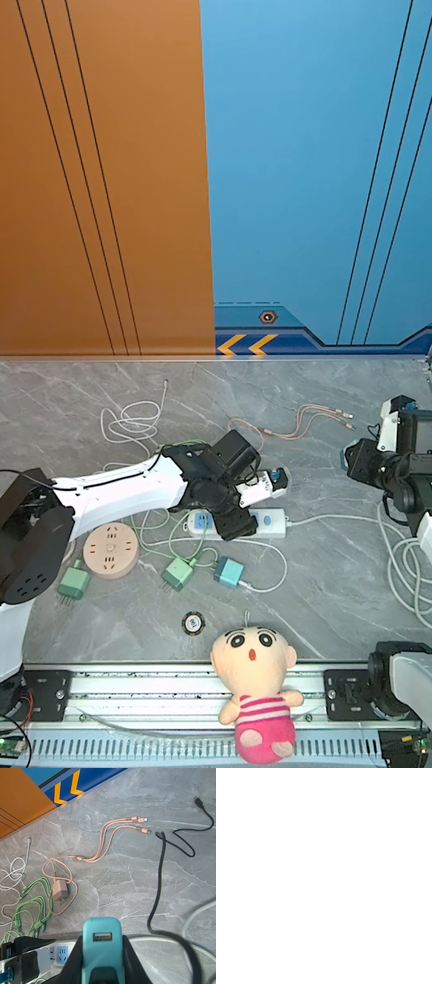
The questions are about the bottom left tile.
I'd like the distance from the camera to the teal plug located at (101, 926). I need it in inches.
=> 3.1 in
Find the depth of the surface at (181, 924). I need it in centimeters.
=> 23.8 cm
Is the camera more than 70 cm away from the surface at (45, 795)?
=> nope
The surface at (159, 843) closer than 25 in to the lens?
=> yep
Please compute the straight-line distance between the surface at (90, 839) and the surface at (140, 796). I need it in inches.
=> 7.1 in
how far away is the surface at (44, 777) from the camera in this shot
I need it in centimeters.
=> 40.3 cm
